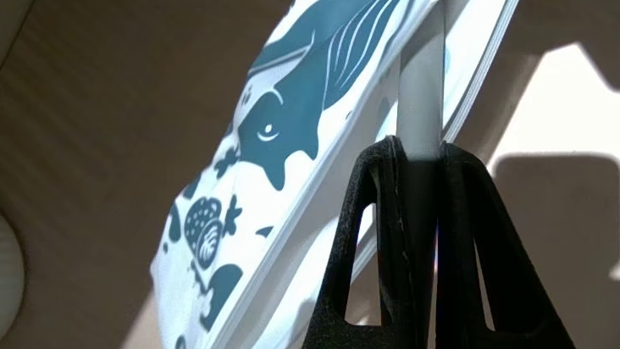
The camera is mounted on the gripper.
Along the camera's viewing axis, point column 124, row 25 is 305 millimeters out.
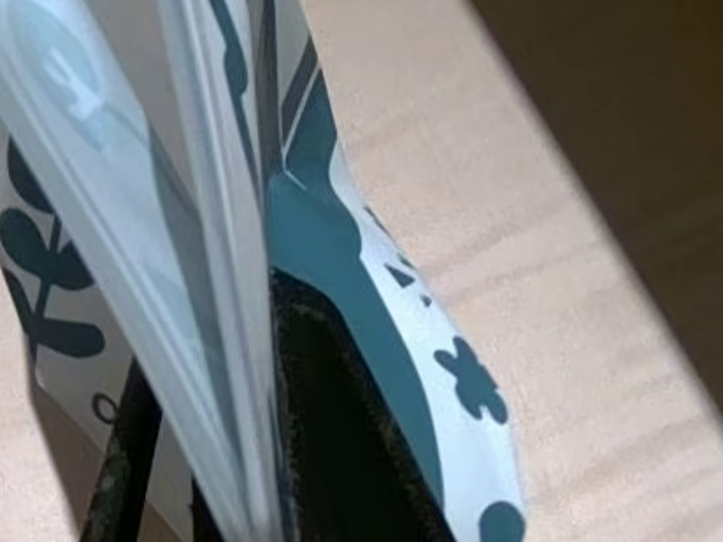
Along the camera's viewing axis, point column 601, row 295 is 294 millimeters out.
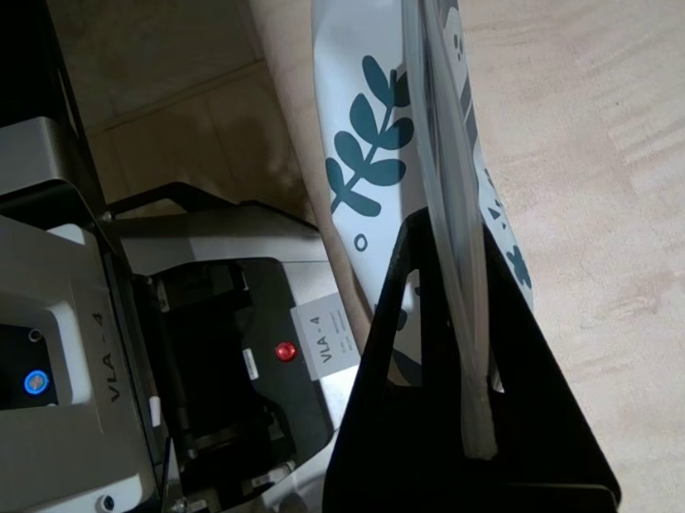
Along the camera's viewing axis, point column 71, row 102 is 454 millimeters out.
